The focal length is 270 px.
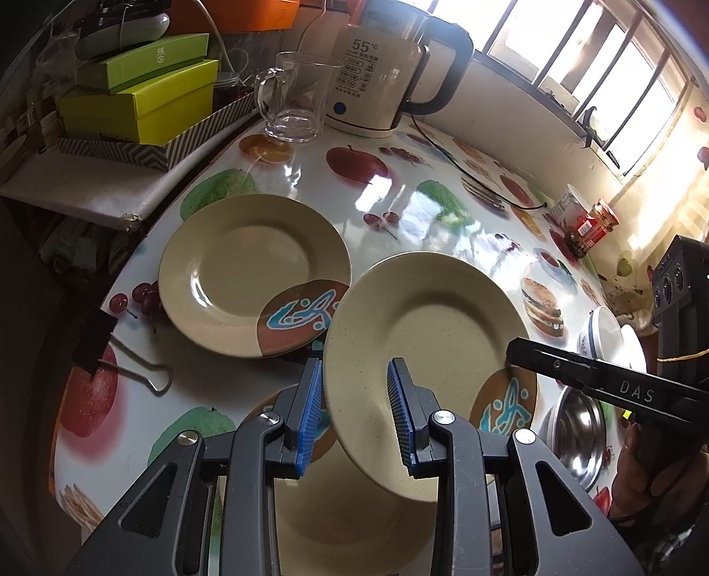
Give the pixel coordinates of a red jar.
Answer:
(588, 231)

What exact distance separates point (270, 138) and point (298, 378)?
0.301 meters

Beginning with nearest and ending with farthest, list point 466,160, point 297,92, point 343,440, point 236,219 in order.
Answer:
point 343,440 → point 236,219 → point 297,92 → point 466,160

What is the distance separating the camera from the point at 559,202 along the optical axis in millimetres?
462

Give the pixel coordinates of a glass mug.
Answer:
[297,101]

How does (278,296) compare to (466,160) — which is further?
(466,160)

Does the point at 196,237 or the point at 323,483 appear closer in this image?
the point at 323,483

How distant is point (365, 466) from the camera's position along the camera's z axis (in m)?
0.104

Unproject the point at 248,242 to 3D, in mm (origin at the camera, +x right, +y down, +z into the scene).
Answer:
(-85, -46, 209)

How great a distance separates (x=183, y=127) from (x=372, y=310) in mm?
359

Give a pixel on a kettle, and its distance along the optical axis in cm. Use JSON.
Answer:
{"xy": [380, 84], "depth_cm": 29.9}

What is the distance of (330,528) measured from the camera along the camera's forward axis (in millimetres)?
127

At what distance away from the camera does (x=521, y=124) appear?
1.481 ft

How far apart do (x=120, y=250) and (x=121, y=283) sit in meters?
0.065

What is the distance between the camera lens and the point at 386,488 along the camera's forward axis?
98 millimetres

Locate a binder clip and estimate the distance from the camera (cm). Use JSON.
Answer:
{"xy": [128, 367], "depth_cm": 14.0}

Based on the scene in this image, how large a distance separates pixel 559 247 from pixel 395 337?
484mm

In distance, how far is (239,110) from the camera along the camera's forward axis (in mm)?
311

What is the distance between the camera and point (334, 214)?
10.30 inches

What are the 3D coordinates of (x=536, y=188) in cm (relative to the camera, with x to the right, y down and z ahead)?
(48.0, -28.4, 55.0)

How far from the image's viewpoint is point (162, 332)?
6.32 inches
